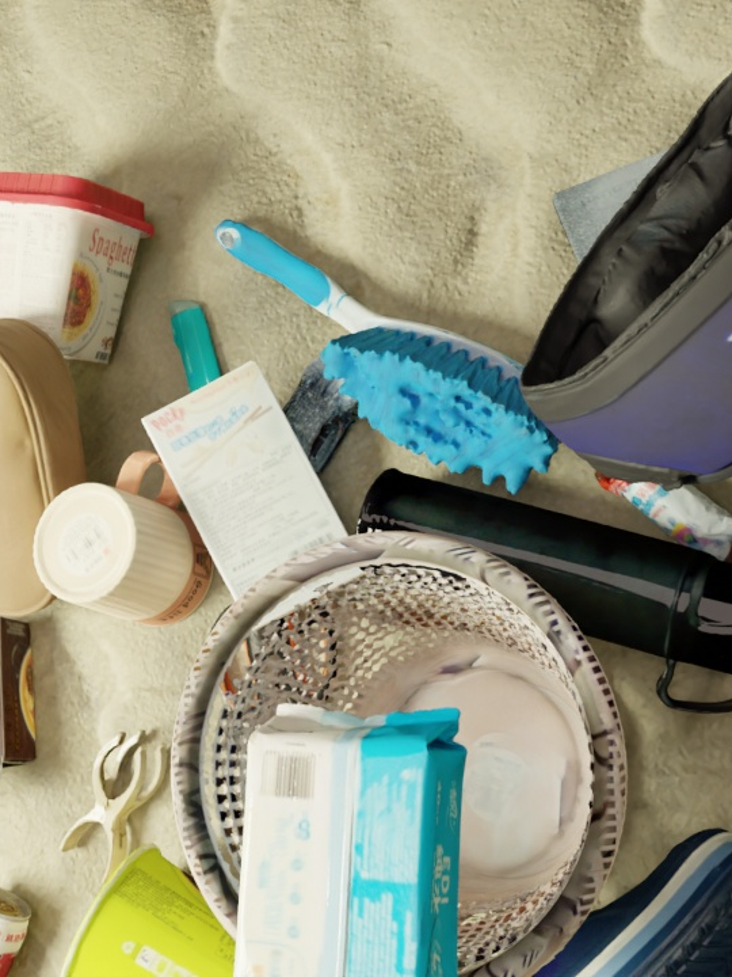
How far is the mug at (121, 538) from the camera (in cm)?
83.5
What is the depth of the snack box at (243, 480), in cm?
80.8
